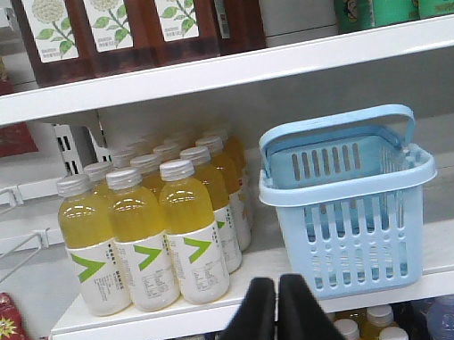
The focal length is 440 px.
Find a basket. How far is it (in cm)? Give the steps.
Location: (351, 216)
Edge pixels: (335, 115), (368, 291)
Apparent span = √((368 − 335)² + (291 − 115)²) = 179 px
Actual span ≈ 20.9 cm
Distance = focal length × actual span / apparent span = 440 × 20.9 / 179 = 51.4 cm
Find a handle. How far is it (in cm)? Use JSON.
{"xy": [361, 115], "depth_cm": 46.5}
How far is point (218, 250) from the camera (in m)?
0.559
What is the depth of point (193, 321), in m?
0.563
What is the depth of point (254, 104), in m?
0.825
